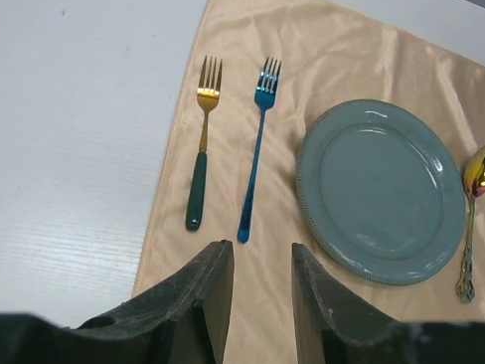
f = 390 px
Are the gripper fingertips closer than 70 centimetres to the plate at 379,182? Yes
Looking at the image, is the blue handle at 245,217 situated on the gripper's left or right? Left
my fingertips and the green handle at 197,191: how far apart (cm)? Approximately 24.1 centimetres
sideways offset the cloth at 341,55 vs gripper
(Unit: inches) Right: 3.4 inches
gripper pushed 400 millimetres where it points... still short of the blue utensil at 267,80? No
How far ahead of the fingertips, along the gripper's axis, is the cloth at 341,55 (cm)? Approximately 38.3 centimetres
